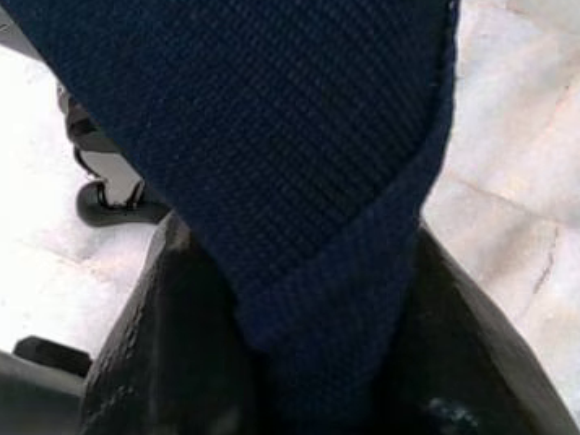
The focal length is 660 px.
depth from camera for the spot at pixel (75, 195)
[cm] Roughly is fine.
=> 83 cm
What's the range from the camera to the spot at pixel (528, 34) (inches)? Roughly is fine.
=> 37 in
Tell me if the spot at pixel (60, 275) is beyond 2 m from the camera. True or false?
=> false
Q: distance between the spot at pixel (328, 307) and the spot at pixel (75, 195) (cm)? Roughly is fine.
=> 82 cm
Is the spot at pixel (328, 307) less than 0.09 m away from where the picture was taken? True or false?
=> true
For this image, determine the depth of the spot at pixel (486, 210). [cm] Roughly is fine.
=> 86 cm
